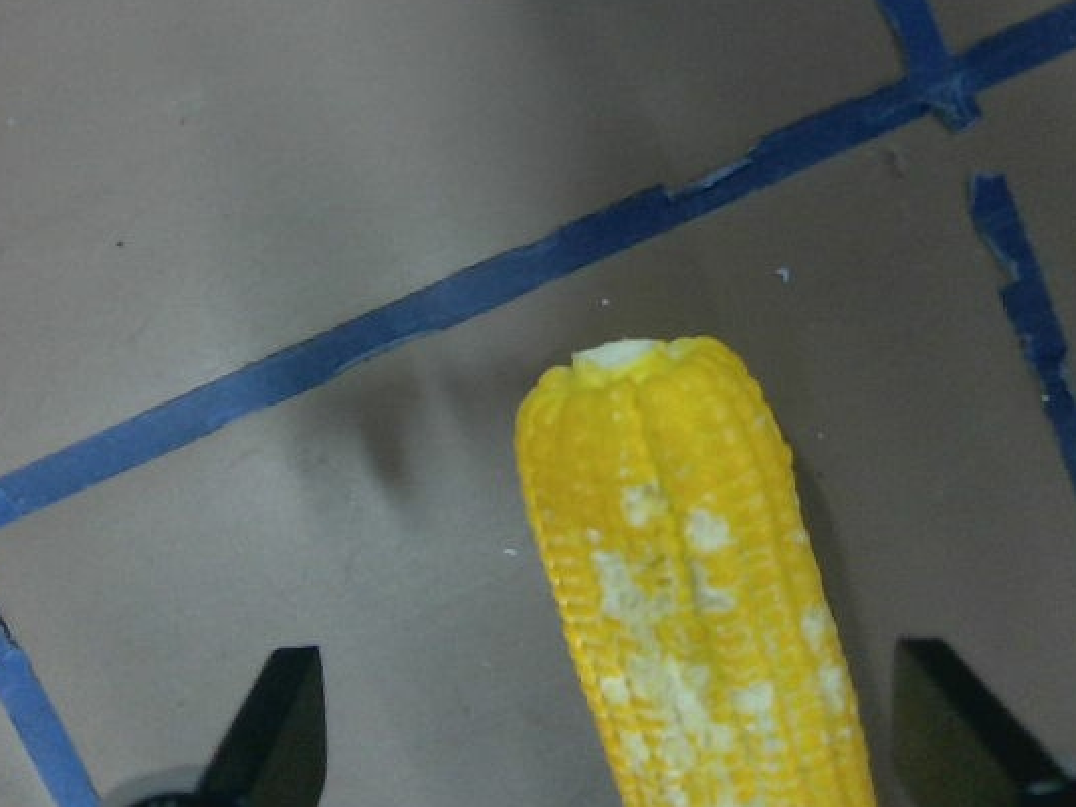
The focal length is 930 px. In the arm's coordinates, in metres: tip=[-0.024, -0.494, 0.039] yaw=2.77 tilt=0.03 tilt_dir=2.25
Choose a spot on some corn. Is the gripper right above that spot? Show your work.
Corn: at (655, 458)
Spot straight below the gripper: (596, 643)
Offset right in the image: about 0.010 m
Offset up in the image: about 0.036 m
Image right, in the arm's axes = (cos(yaw), sin(yaw)) = (cos(2.77), sin(2.77)) = (-0.932, 0.363)
Image up, in the arm's axes = (-sin(yaw), cos(yaw)) = (-0.363, -0.932)
Move = offset right * image right + offset up * image up = 0.010 * (-0.932, 0.363) + 0.036 * (-0.363, -0.932) = (-0.022, -0.030) m
New position = tip + move = (-0.024, -0.494) + (-0.022, -0.030) = (-0.046, -0.524) m
Length of the move = sqrt((-0.022)^2 + (-0.030)^2) = 0.037 m
Lined up (within 0.02 m)? 0.037 >= 0.02, so no
